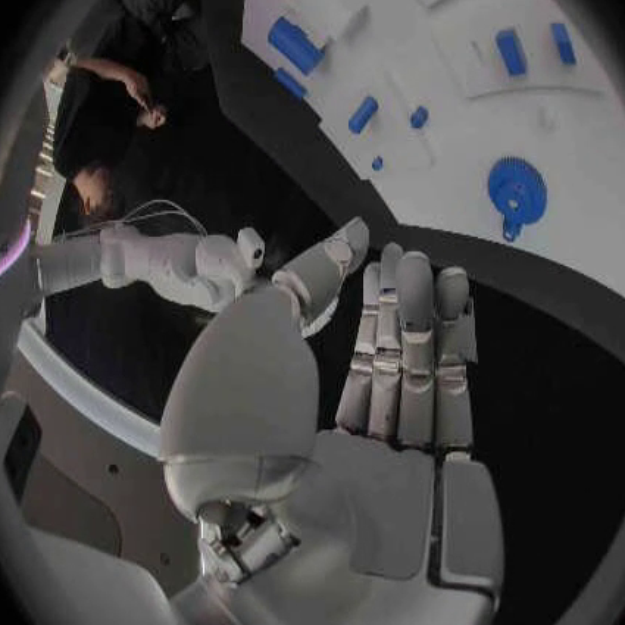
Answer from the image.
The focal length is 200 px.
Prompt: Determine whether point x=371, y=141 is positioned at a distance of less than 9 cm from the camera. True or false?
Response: false

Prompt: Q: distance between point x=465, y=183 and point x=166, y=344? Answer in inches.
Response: 55.2 in

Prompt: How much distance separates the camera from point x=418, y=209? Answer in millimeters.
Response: 281 mm

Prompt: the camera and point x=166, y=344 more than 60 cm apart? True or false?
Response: true

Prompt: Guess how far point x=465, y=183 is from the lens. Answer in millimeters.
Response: 167 mm

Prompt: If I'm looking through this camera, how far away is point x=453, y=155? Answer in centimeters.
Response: 15.3 cm

